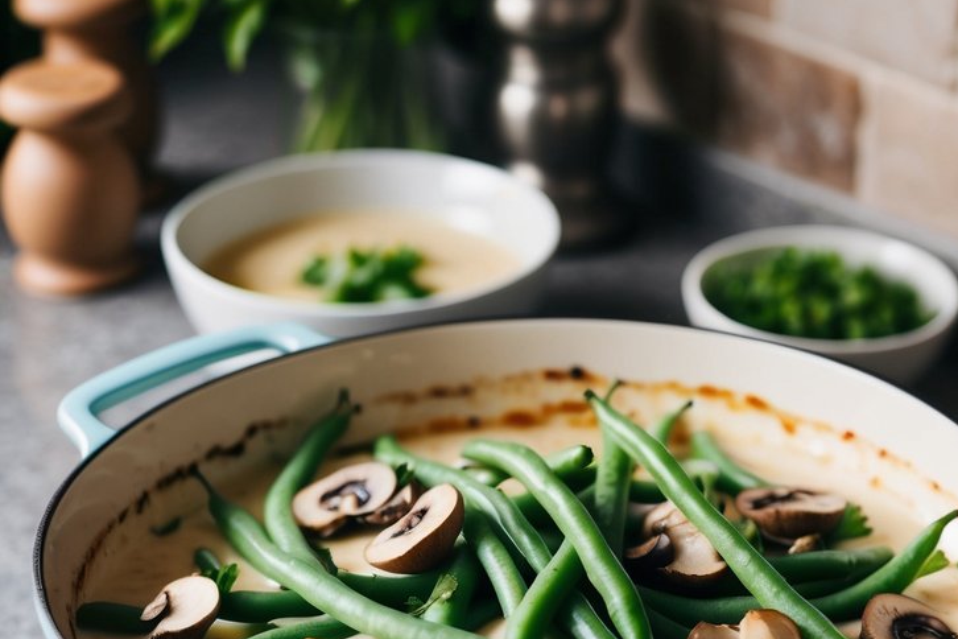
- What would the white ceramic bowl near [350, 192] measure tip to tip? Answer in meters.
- 0.161 metres
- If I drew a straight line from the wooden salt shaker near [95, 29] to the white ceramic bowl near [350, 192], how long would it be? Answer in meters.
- 0.139 metres
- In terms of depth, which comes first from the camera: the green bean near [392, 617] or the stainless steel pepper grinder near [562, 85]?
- the green bean
